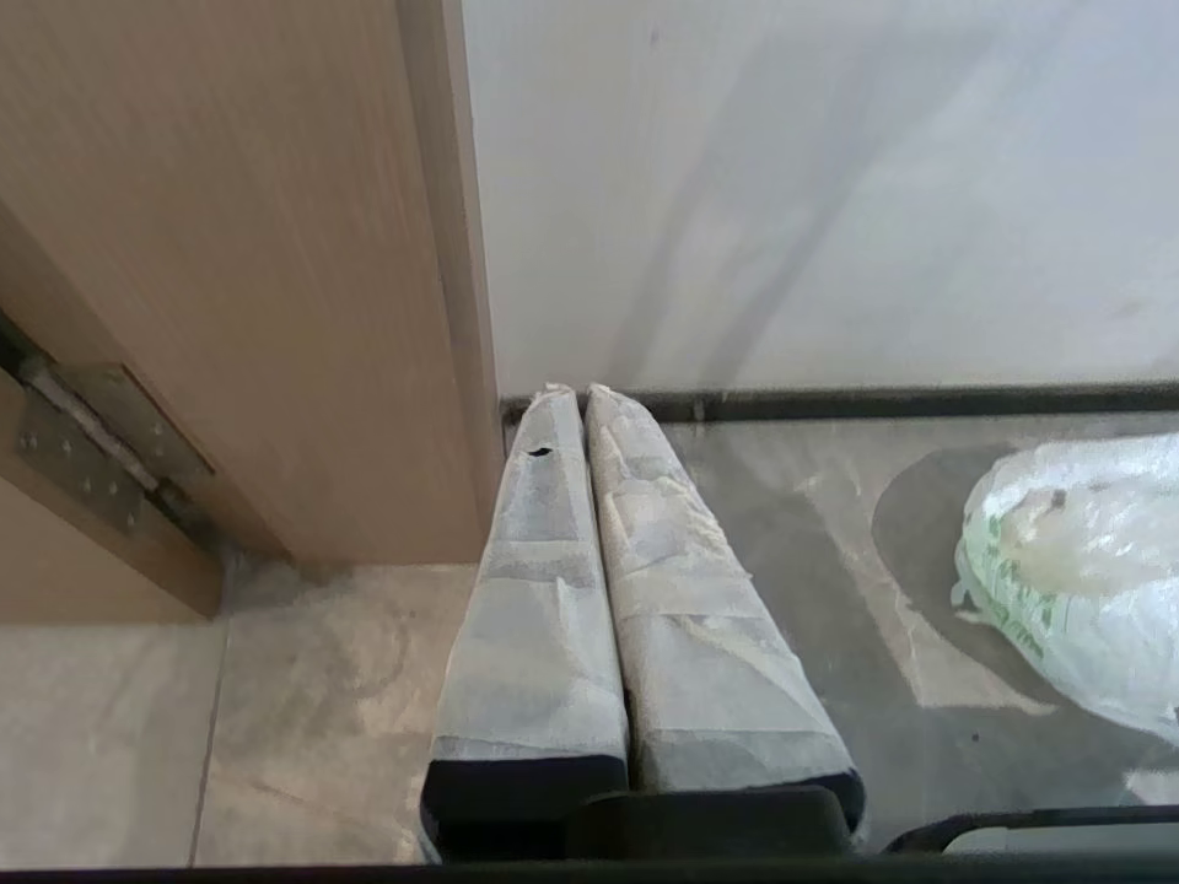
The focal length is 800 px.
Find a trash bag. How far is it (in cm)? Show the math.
Position in the image: (1129, 542)
Endpoints: (1124, 438), (1124, 725)
Size in the image = 725 - 438 = 287 px
Physical size: about 22.0 cm
Depth = focal length * physical size / size in the image = 800 * 22.0 / 287 = 61.3 cm
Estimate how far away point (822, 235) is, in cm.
58.8
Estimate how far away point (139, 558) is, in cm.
58.7
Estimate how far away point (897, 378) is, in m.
0.775
